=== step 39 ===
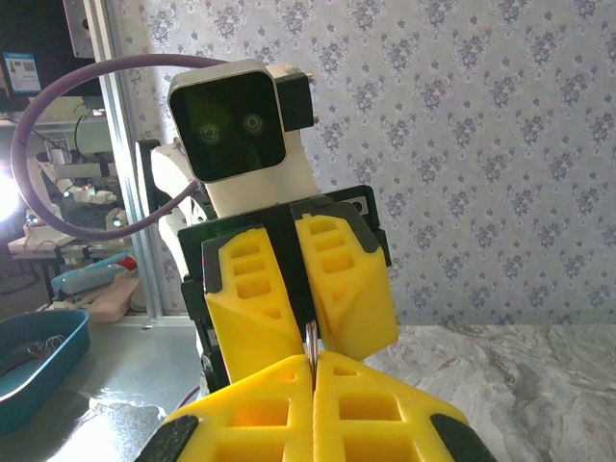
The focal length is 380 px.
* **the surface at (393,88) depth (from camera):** 642 mm
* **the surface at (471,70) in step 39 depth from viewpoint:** 627 mm
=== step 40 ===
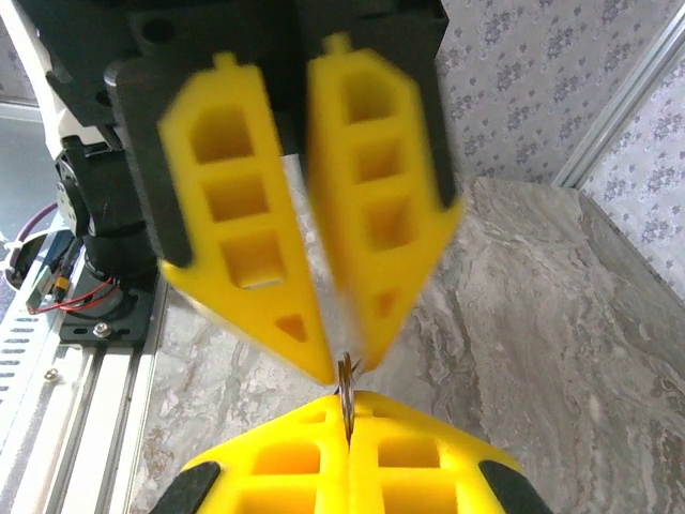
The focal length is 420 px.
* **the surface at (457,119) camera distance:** 730 mm
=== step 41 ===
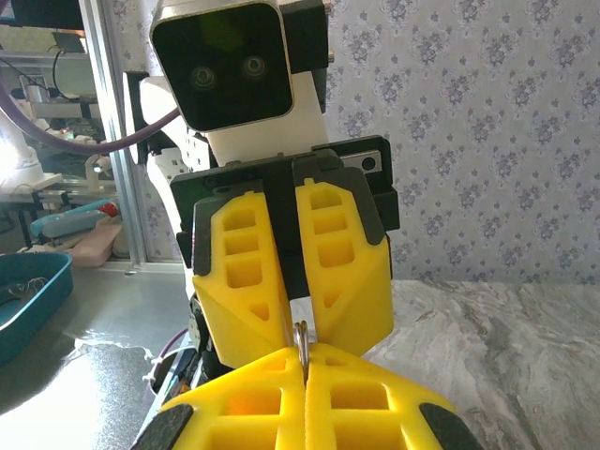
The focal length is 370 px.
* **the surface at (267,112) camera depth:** 144 mm
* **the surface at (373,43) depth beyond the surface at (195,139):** 311 mm
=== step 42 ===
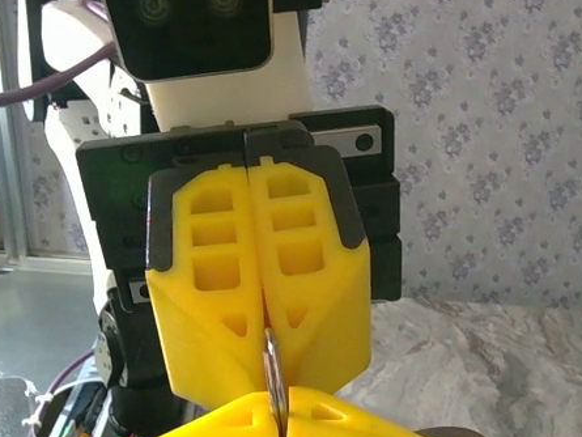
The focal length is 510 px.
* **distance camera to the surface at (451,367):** 613 mm
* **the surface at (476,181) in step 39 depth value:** 683 mm
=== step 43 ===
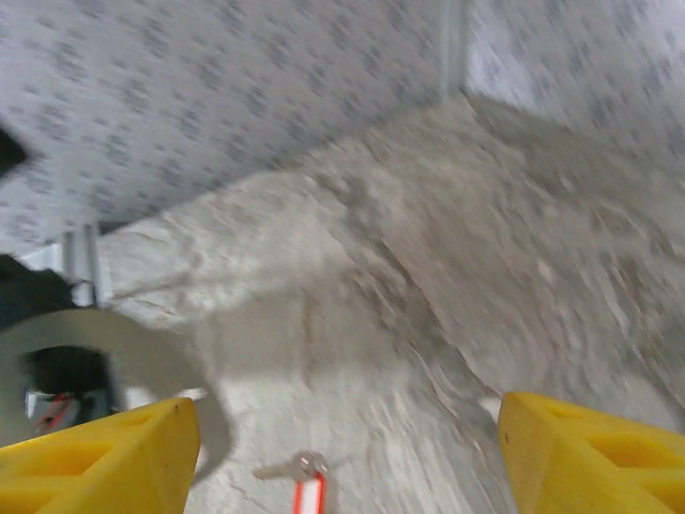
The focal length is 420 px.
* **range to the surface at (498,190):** 575 mm
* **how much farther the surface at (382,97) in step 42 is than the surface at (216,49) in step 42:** 543 mm
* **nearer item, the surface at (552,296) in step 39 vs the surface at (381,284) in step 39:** the surface at (381,284) in step 39
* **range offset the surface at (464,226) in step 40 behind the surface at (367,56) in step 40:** 549 mm
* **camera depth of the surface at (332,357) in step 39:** 87 mm
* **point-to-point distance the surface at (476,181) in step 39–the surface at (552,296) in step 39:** 295 mm
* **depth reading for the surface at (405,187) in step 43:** 614 mm
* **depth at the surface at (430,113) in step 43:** 781 mm
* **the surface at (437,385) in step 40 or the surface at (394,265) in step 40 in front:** the surface at (394,265) in step 40
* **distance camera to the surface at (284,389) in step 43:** 397 mm
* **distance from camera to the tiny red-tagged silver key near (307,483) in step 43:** 331 mm
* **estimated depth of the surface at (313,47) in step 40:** 81 mm
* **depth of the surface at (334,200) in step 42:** 128 mm
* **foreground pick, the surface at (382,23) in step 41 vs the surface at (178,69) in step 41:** the surface at (178,69) in step 41
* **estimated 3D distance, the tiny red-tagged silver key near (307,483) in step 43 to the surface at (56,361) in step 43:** 262 mm
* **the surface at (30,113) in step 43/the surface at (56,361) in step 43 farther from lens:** the surface at (30,113) in step 43
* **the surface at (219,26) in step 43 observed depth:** 612 mm
